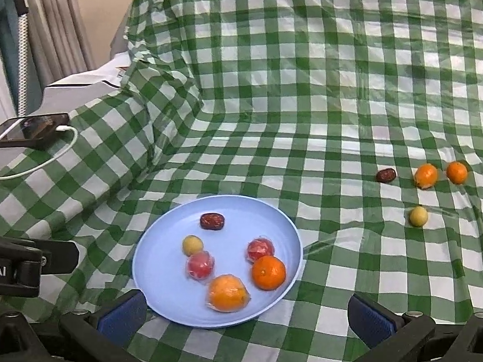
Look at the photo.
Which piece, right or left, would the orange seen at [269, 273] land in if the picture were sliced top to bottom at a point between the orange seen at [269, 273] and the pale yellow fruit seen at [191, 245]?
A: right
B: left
A: right
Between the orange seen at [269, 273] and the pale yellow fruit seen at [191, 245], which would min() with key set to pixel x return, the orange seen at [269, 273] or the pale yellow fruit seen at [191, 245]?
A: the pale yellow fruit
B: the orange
A: the pale yellow fruit
